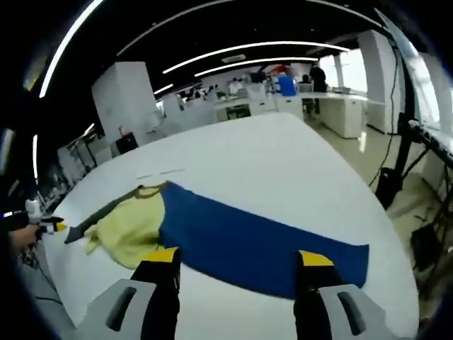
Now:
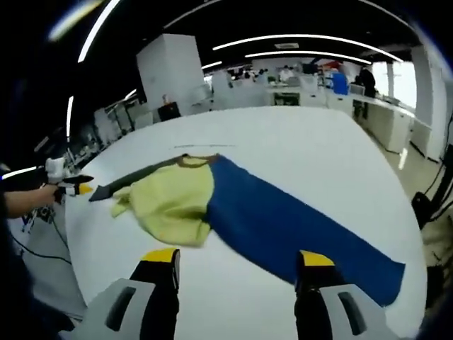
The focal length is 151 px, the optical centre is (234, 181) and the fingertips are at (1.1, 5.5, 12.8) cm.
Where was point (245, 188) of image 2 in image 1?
[192, 209]
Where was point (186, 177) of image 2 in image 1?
[142, 207]
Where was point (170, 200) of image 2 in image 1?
[130, 230]
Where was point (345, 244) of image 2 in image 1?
[295, 241]
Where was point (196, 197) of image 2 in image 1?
[150, 225]
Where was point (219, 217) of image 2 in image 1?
[171, 239]
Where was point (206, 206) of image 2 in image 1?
[158, 231]
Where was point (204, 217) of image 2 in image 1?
[158, 241]
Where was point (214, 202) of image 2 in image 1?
[165, 227]
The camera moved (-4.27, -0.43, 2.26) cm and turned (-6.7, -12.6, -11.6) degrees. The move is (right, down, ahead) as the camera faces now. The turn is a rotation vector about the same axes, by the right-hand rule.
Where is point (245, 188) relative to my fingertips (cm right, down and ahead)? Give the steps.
Same point in image 1: (192, 209)
Lens distortion: too large to triangulate
Depth: about 26.9 cm
Right of the camera = (x - centre x) * depth / focal length = (245 - 234) * 26.9 / 151 = 2.0 cm
Down from the camera = (y - centre y) * depth / focal length = (188 - 181) * 26.9 / 151 = 1.2 cm
From the fingertips = (right, down, depth) - fingertips = (2.0, 1.2, 26.9) - (1.1, 5.5, 12.8) = (0.9, -4.3, 14.1) cm
Would closing now pinch that exact spot? no
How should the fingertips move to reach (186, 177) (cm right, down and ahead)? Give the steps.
Same point in image 1: (142, 207)
Lens distortion: too large to triangulate
Depth: about 33.2 cm
Right of the camera: about -10.8 cm
Down from the camera: about -1.0 cm
From the fingertips = (right, down, depth) - fingertips = (-10.8, -1.0, 33.2) - (1.1, 5.5, 12.8) = (-11.9, -6.5, 20.4) cm
Would closing now pinch that exact spot? no
